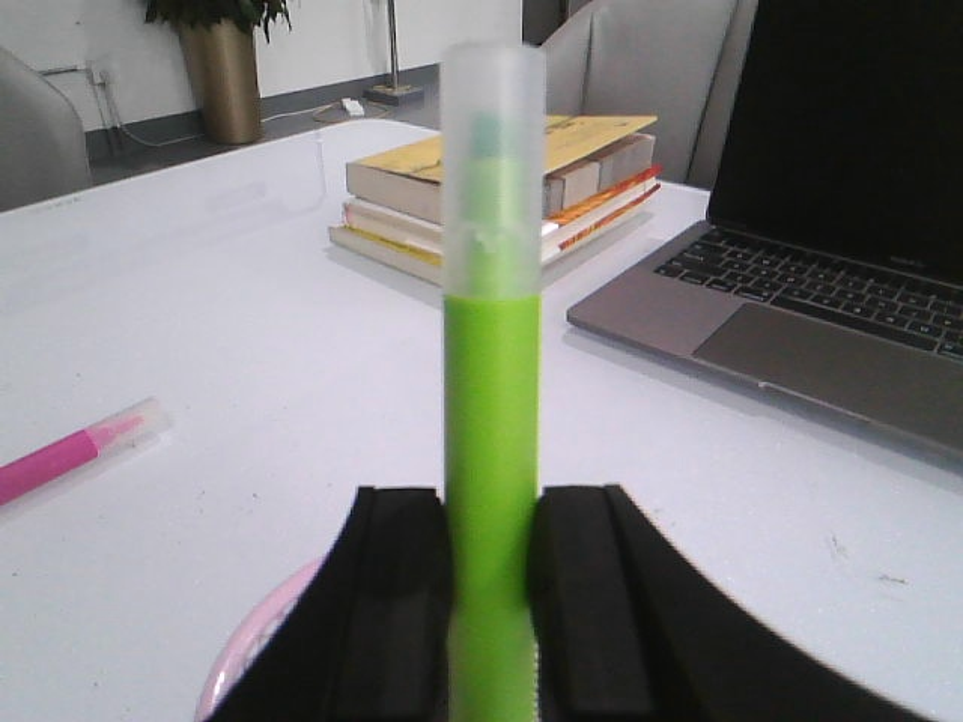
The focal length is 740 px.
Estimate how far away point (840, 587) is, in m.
0.29
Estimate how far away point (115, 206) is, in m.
0.64
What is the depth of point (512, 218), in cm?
9.8
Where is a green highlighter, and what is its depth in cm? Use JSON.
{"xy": [492, 83], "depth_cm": 9.4}
